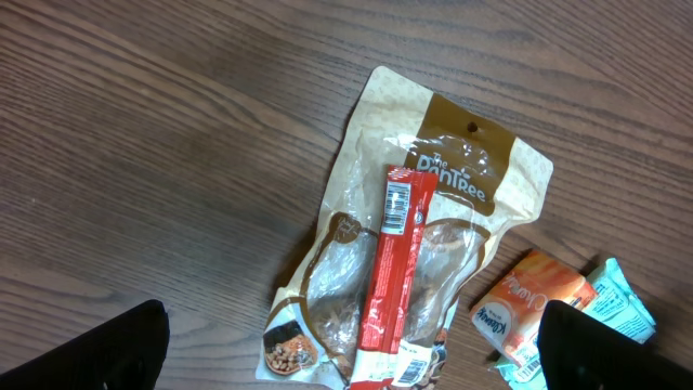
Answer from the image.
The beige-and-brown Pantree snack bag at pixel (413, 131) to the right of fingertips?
yes
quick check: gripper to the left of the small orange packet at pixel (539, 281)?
yes
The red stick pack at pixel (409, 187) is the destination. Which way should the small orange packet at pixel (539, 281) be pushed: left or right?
left
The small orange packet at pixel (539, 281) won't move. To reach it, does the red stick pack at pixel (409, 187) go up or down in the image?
down
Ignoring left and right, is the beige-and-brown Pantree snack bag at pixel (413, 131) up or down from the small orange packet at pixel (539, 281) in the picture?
up
